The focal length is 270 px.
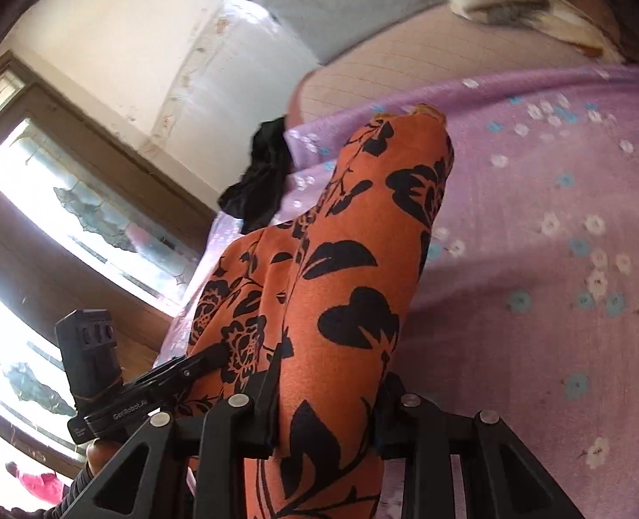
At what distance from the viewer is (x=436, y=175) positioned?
4.88 inches

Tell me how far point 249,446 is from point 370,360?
0.152 ft

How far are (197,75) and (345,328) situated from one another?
1069mm

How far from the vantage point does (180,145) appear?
1092 mm

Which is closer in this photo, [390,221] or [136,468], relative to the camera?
[136,468]

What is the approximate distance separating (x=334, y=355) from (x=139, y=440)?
0.221 feet

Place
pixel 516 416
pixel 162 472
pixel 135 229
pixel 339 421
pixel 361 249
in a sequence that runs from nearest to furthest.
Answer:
pixel 162 472 → pixel 339 421 → pixel 361 249 → pixel 516 416 → pixel 135 229

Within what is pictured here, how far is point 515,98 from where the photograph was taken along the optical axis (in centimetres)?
26.9

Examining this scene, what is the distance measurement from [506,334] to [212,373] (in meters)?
0.240

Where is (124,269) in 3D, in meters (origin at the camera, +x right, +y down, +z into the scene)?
(-0.889, 0.029, 0.975)

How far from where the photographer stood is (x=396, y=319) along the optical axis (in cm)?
8.9

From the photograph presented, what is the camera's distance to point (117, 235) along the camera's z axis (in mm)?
960

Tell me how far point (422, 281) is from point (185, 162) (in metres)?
1.348

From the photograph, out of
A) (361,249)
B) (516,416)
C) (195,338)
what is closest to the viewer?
(361,249)

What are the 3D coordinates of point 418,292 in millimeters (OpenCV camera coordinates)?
(102, 33, 260)

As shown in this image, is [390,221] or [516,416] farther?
[516,416]

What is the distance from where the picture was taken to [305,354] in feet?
0.260

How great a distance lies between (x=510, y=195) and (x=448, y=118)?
204 mm

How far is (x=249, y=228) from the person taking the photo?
68.2 cm

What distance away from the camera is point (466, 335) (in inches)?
7.77

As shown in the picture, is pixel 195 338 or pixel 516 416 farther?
pixel 195 338

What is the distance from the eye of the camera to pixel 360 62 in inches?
16.57

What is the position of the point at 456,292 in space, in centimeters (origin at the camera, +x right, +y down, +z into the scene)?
(13.0, 2.9, 22.9)
